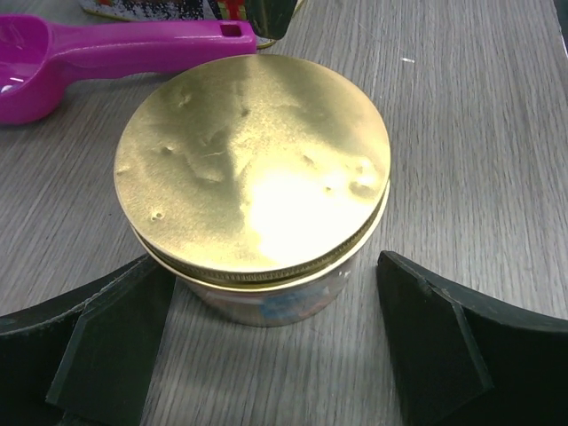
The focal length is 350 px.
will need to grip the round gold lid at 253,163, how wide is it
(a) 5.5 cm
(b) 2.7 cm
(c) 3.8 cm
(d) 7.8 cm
d
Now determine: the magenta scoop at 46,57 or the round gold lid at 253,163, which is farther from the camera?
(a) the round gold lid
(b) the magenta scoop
b
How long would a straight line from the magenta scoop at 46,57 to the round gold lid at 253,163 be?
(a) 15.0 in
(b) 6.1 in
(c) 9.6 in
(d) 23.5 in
b
